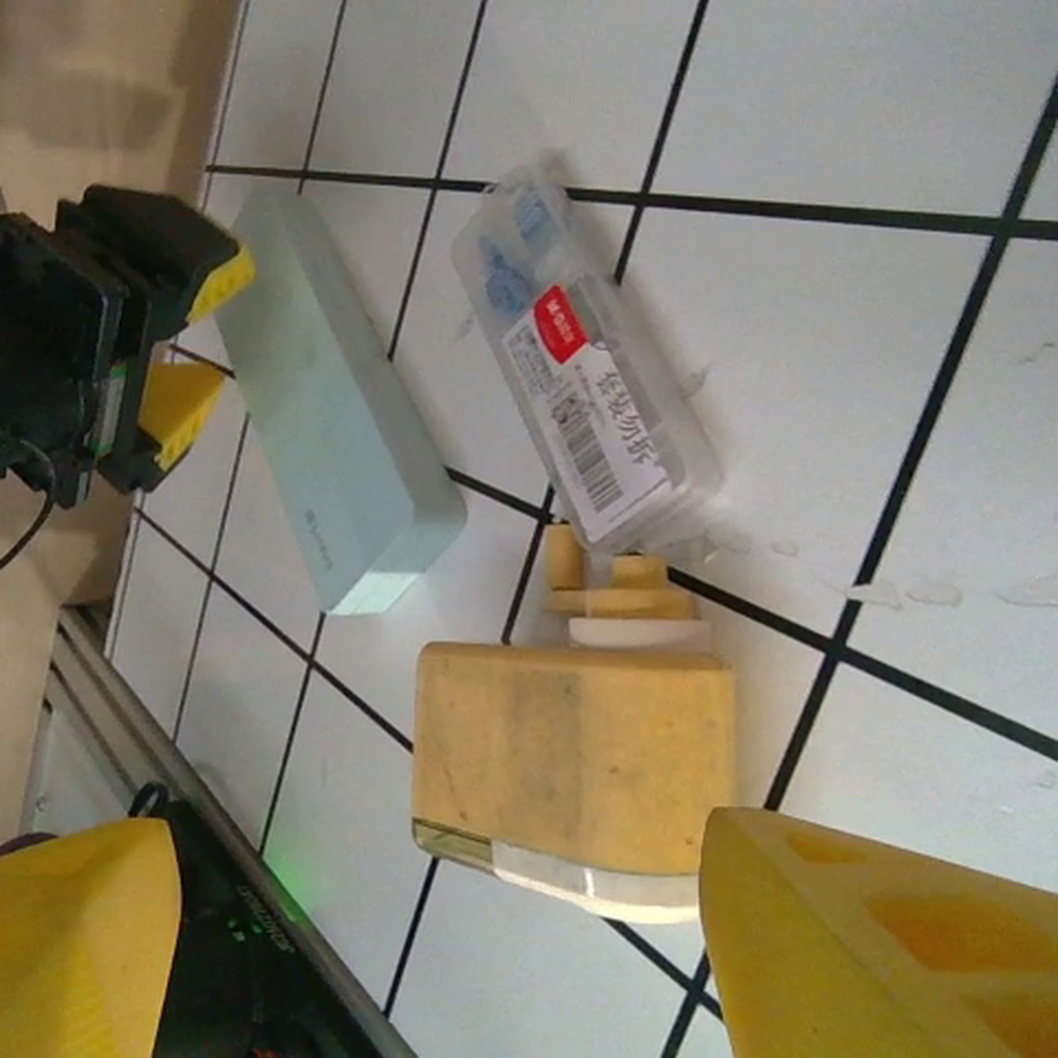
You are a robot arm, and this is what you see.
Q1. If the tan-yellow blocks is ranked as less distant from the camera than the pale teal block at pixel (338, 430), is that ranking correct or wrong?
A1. Correct

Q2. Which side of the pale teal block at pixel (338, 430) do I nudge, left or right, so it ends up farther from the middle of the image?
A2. Right

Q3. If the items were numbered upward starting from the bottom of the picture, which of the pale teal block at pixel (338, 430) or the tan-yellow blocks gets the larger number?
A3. The pale teal block

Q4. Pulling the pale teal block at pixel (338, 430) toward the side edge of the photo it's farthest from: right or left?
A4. Right

